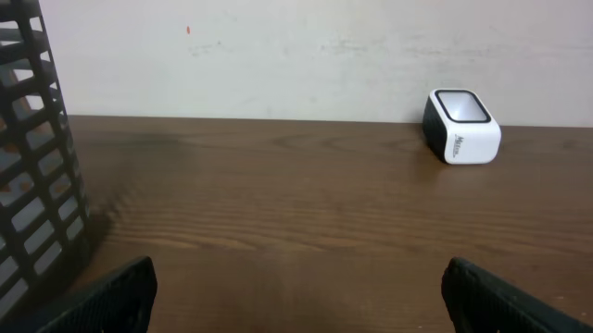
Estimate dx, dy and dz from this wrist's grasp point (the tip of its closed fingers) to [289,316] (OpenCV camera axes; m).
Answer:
(-0.007, 0.093, 0.158)

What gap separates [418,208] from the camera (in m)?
0.380

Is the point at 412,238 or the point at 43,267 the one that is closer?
the point at 43,267

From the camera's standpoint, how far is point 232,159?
473mm

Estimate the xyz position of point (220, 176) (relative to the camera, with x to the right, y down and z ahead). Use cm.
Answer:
(-11.3, 1.3, 43.2)

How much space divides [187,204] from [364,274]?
0.226m

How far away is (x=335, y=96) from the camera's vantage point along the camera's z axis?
592 millimetres

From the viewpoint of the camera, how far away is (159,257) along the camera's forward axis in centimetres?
30.4

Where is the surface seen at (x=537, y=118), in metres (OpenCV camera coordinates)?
(0.492, -0.100, 0.613)

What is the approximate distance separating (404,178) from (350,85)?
23.0cm

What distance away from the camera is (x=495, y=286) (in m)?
0.073

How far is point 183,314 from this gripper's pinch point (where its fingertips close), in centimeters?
20.5

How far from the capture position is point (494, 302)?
0.072 meters

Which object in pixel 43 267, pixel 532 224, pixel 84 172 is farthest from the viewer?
pixel 84 172

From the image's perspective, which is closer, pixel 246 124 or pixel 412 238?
pixel 412 238

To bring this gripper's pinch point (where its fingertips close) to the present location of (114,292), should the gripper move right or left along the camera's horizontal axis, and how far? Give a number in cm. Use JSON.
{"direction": "left", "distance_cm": 4.5}

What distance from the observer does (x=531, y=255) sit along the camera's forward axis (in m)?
0.317

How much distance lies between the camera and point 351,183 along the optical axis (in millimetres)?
423

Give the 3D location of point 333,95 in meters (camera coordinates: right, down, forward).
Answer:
(0.067, -0.141, 0.591)

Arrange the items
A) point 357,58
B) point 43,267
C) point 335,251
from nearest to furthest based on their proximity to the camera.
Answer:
point 43,267 < point 335,251 < point 357,58

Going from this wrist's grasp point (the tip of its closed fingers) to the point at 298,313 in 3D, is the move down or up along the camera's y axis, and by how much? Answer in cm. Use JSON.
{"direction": "down", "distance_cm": 9.1}

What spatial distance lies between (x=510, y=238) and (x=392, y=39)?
375mm

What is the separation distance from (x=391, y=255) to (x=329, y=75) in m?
0.373

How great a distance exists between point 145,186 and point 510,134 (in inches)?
25.53

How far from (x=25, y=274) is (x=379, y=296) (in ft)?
0.937

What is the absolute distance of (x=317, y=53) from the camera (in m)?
0.550

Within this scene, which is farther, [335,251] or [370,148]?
[370,148]
